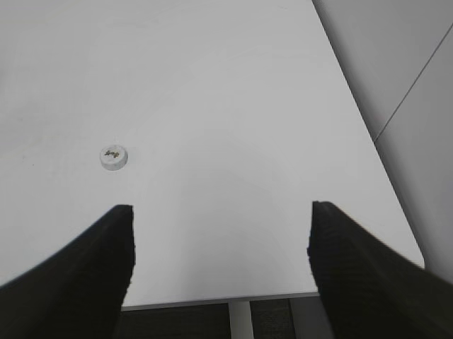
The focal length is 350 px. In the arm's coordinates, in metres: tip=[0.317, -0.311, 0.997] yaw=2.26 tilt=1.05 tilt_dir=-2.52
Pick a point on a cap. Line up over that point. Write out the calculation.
Cap: pixel (112, 157)
Going straight down, the gripper lands at: (192, 335)
Gap right in the image: about -0.096 m
Gap up in the image: about 0.182 m
Image right, in the arm's axes = (cos(yaw), sin(yaw)) = (cos(2.26), sin(2.26)) = (-0.636, 0.772)
Image up, in the arm's axes = (-sin(yaw), cos(yaw)) = (-0.772, -0.636)
Move = gap right * image right + gap up * image up = -0.096 * (-0.636, 0.772) + 0.182 * (-0.772, -0.636) = (-0.079, -0.190) m
Goal = tip + move = (0.317, -0.311) + (-0.079, -0.190) = (0.238, -0.501) m
Distance to move = sqrt((-0.079)^2 + (-0.190)^2) = 0.206 m
Lined up before the move (within 0.02 m)? 0.206 >= 0.02, so no
